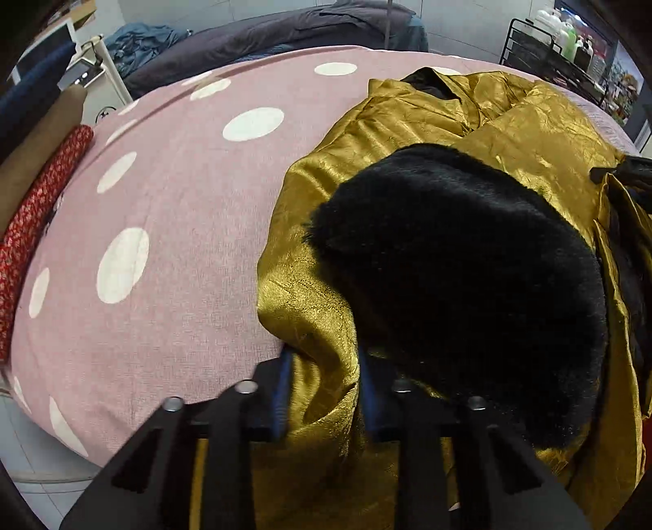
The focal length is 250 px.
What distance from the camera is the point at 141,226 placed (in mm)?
190

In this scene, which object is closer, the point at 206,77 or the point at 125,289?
the point at 125,289

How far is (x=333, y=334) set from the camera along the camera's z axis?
8.9 cm

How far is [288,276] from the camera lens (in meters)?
0.103

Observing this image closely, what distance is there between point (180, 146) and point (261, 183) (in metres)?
0.148

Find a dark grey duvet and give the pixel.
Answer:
(265, 36)

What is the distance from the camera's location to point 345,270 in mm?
98

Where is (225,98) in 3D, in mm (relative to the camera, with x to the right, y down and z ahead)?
(-148, -262, 283)

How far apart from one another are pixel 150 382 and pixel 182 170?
206mm

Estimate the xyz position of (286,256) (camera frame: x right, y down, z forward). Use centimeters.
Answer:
(-1.7, -0.8, 10.9)

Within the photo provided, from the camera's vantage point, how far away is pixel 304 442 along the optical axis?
7.0cm

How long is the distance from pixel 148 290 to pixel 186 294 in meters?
0.041

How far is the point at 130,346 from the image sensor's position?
0.475ft

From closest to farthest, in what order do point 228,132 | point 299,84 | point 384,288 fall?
point 384,288
point 228,132
point 299,84

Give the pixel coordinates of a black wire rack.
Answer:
[546,53]

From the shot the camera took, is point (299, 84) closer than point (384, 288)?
No

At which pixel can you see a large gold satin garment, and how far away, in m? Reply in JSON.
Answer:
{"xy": [407, 122], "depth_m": 0.177}

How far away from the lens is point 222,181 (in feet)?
0.665

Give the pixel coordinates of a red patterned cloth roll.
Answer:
(36,228)

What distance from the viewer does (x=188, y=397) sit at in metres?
0.130
